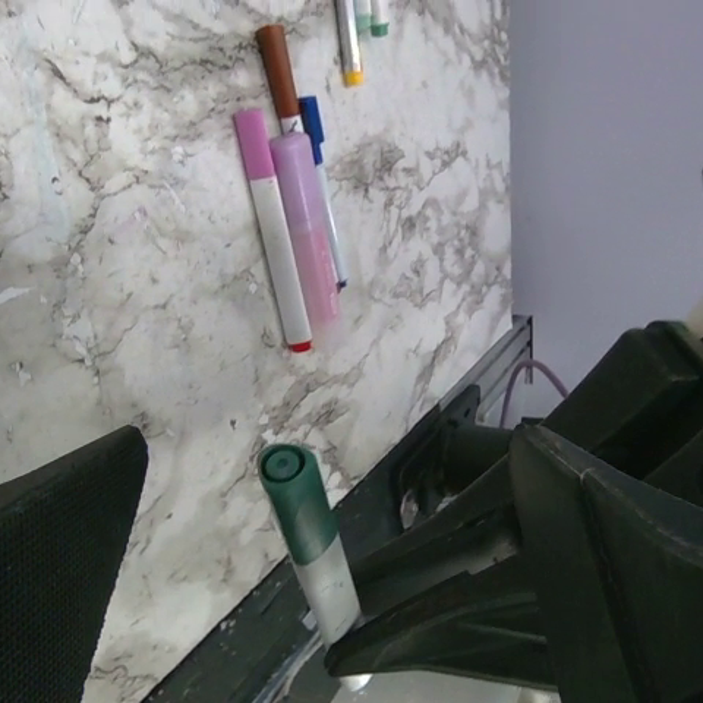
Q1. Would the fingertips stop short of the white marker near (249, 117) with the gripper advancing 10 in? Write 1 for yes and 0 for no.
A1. 0

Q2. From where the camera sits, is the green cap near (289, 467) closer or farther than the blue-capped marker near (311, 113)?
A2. closer

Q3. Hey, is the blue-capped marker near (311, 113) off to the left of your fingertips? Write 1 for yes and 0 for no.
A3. 1

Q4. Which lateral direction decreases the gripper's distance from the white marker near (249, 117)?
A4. left

